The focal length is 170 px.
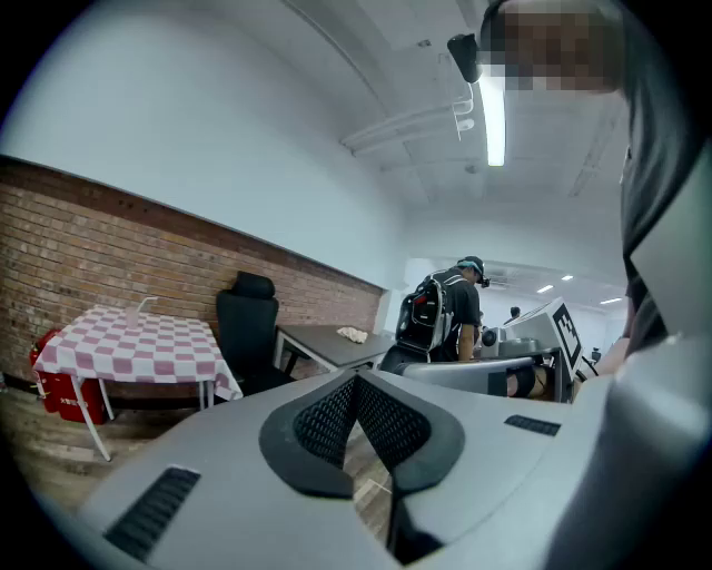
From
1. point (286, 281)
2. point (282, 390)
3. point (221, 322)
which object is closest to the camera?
point (282, 390)

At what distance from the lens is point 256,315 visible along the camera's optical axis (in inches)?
45.34

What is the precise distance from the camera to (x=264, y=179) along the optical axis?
1027mm

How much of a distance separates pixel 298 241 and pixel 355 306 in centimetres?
130.4

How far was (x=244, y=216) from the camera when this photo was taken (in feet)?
3.215

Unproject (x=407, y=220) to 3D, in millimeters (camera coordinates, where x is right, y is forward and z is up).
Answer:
(977, 2938, 1214)

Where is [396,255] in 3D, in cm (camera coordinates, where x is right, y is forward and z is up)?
(72.2, 286.1, 53.4)

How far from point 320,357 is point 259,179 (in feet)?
4.418

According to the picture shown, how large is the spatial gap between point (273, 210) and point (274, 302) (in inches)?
28.56

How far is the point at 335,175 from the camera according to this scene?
154.1 centimetres

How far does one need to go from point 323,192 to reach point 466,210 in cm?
232.7

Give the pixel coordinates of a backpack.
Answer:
(445, 316)

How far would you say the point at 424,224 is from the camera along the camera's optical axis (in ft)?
9.004

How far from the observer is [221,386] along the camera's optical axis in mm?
591

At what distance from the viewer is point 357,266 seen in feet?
6.729

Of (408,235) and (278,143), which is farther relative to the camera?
(408,235)

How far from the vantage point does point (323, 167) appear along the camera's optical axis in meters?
1.410

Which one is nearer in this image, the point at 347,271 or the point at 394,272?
the point at 347,271
